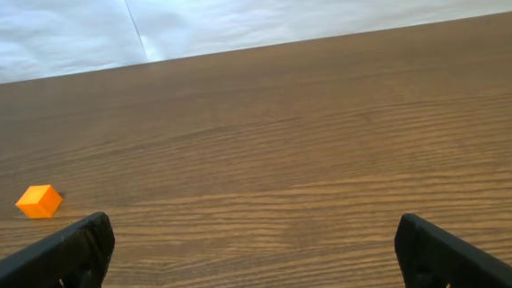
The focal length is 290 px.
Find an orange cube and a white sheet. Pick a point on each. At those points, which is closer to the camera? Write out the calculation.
Orange cube: at (38, 203), depth ≈ 31.5 cm
White sheet: at (52, 28), depth ≈ 58.4 cm
Depths: 31.5 < 58.4
Closer to the camera: orange cube
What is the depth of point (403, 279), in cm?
22.9
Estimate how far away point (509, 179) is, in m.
0.287
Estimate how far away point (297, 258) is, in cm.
25.4
